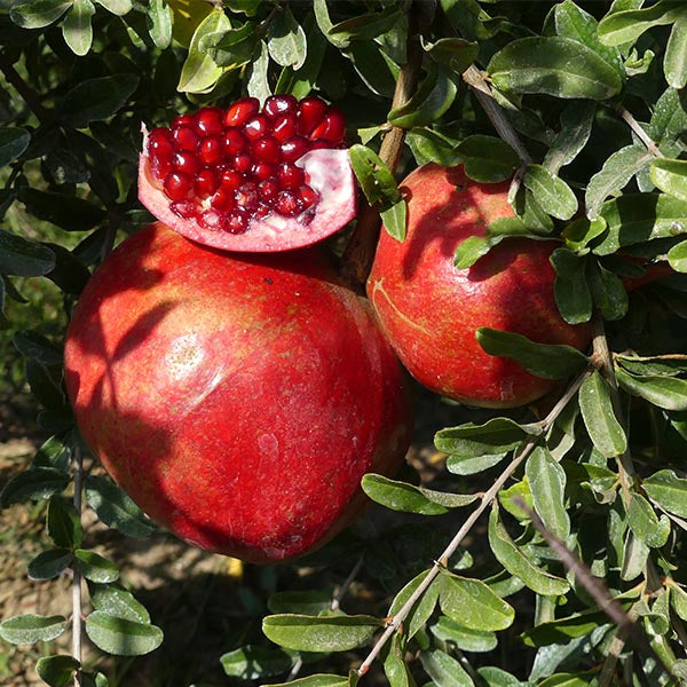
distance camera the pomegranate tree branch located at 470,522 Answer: 492 mm
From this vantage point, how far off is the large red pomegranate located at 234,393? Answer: 509 mm
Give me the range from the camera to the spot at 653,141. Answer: 491 mm
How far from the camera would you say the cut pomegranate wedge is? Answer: 530 mm
